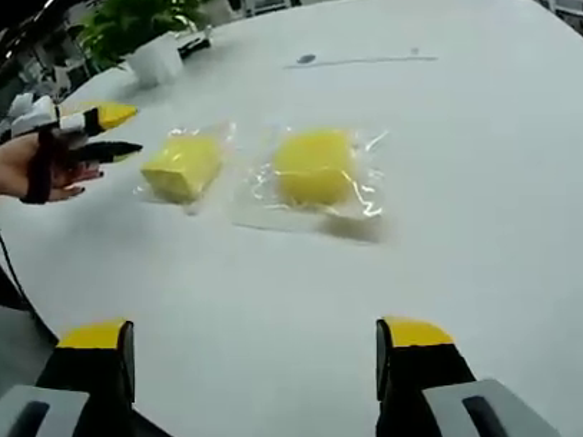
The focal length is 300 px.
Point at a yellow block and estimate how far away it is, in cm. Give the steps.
Position in the image: (314, 164)
Opposite edges: (274, 166), (353, 166)
Span in the image = 353 − 274 = 79 px
Real span ≈ 7.5 cm
Distance from the camera = focal length × real span ÷ span in the image = 300 × 7.5 ÷ 79 = 28.5 cm
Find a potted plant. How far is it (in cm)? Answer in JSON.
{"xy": [129, 30], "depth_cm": 62.2}
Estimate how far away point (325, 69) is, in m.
0.498
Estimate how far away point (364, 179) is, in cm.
28.5
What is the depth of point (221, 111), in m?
0.515
